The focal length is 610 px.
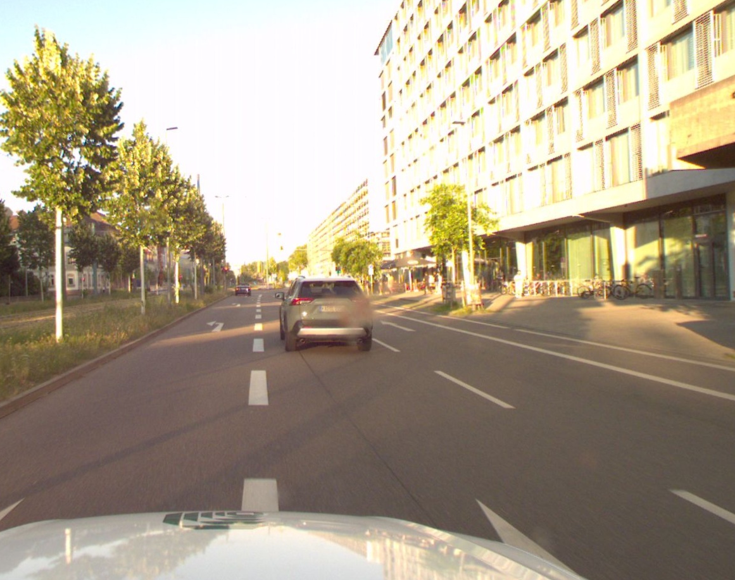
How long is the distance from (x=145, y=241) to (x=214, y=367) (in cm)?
1289

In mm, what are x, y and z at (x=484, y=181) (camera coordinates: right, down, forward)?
(7520, -7645, 47215)

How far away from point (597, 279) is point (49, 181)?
1143 inches

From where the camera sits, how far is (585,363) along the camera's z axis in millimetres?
12295

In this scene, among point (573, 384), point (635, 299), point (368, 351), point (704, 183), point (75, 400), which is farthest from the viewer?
point (635, 299)

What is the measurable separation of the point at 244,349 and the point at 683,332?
36.6 ft

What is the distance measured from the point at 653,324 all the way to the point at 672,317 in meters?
2.01

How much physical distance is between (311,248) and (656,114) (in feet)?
176

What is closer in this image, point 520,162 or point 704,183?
point 704,183

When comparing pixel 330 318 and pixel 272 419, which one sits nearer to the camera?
pixel 272 419

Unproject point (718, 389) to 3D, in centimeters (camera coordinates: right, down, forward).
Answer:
(447, 132, 987)

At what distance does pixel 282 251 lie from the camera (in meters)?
78.1

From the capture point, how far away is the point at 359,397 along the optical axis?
26.9ft

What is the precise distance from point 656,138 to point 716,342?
1553cm

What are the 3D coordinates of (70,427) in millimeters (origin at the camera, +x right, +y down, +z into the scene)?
(-3145, 1459, 5977)

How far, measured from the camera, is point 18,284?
62166 millimetres

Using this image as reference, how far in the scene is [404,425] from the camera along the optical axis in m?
6.71

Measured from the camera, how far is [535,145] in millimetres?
39286

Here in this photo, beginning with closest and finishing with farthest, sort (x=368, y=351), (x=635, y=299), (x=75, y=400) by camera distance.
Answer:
(x=75, y=400) → (x=368, y=351) → (x=635, y=299)

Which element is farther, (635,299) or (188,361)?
(635,299)

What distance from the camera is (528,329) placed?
20331mm

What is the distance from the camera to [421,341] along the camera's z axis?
1583 centimetres

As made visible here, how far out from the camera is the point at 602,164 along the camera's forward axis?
32506 mm
